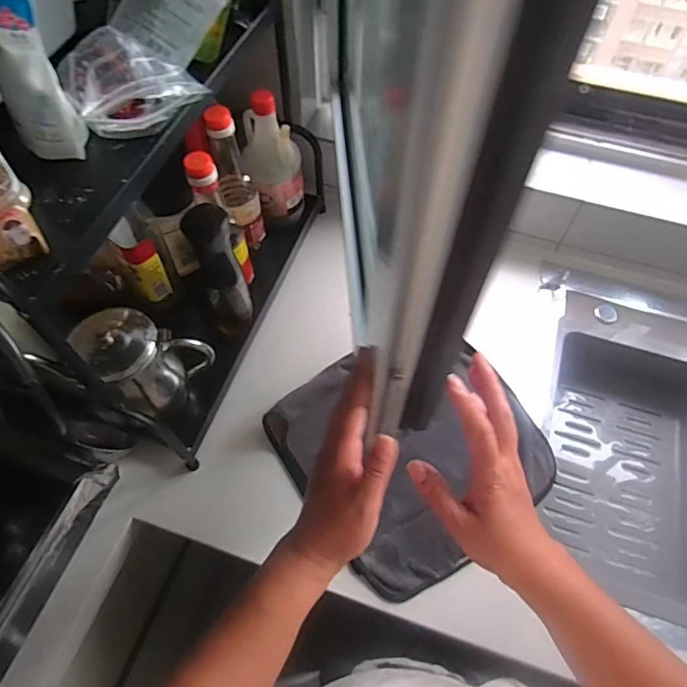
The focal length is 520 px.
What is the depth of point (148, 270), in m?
0.69
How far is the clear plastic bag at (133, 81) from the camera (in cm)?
50.5
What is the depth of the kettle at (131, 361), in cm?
66.2
